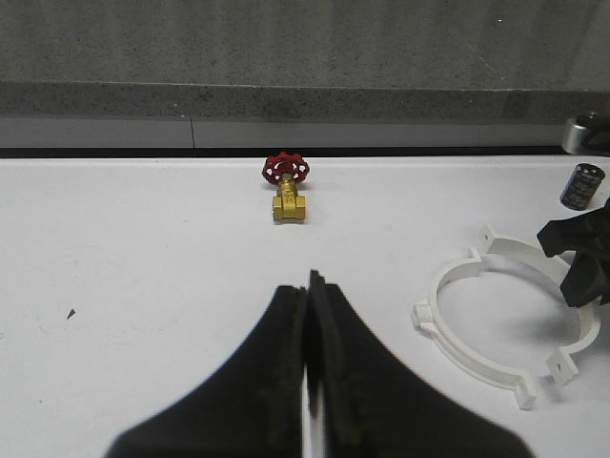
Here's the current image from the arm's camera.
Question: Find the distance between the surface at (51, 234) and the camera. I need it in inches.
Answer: Roughly 18.0 in.

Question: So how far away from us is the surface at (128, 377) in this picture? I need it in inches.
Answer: Roughly 13.7 in.

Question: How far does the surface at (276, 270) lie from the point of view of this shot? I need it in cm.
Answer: Roughly 43.8 cm.

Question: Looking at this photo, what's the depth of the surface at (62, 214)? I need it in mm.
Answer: Roughly 482 mm.

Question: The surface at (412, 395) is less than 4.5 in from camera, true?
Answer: Yes.

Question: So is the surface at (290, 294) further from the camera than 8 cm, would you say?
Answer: Yes.

